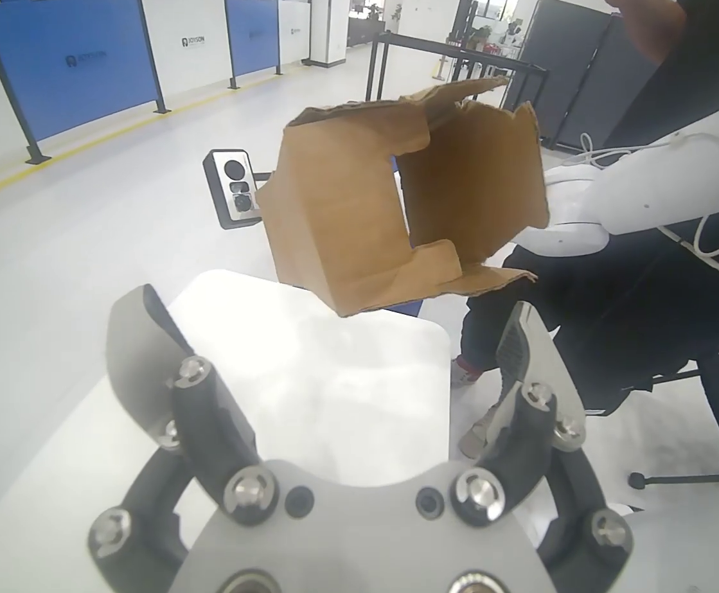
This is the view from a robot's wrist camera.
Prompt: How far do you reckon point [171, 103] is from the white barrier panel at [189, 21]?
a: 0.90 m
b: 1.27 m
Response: a: 0.90 m

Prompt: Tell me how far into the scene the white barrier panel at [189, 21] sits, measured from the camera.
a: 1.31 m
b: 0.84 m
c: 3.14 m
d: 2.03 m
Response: c: 3.14 m

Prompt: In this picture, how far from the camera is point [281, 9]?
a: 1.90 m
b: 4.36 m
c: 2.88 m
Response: b: 4.36 m

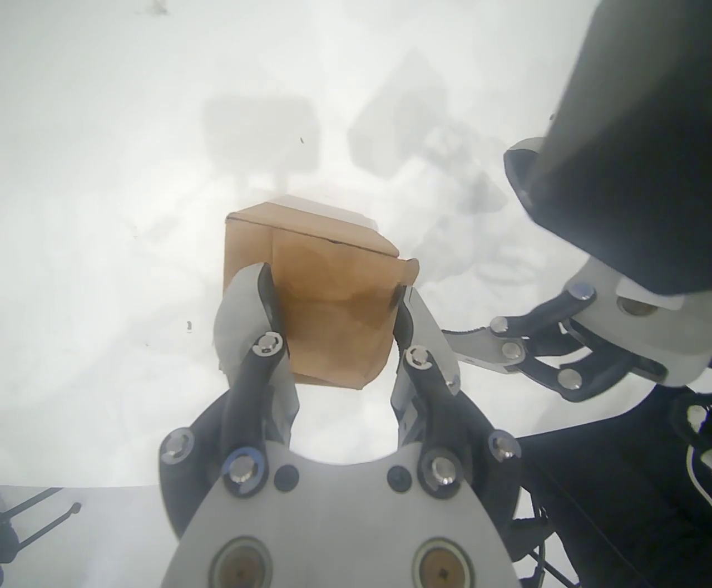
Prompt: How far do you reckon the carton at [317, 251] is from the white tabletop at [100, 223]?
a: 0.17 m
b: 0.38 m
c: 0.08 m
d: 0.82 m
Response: a: 0.17 m

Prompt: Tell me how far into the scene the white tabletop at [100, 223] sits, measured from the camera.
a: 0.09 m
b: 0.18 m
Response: b: 0.18 m

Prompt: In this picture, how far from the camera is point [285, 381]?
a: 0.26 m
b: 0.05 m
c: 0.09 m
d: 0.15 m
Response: c: 0.09 m

